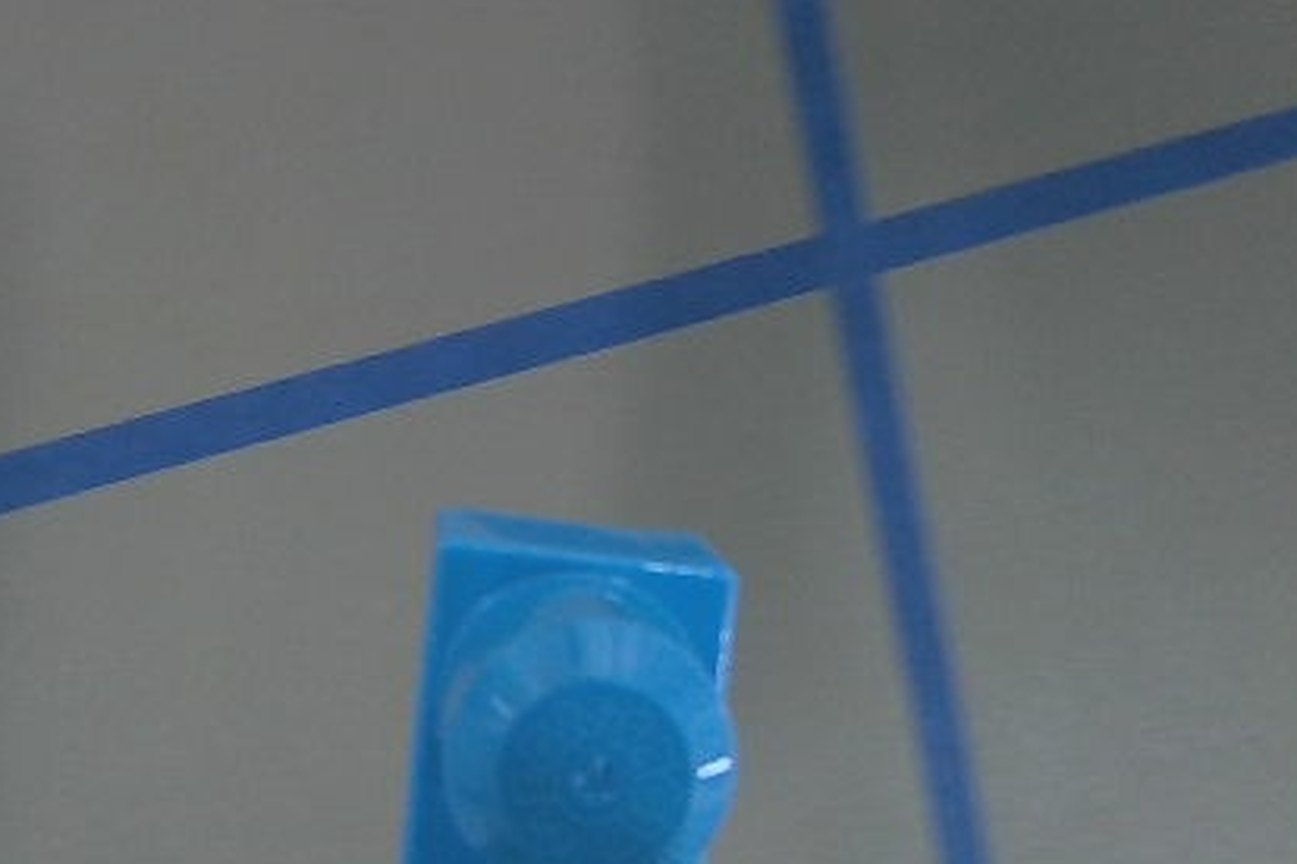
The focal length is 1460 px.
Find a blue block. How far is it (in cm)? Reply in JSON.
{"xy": [573, 777], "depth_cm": 13.9}
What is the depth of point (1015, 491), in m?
0.311
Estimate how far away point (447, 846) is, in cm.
15.4
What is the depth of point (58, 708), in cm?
26.9
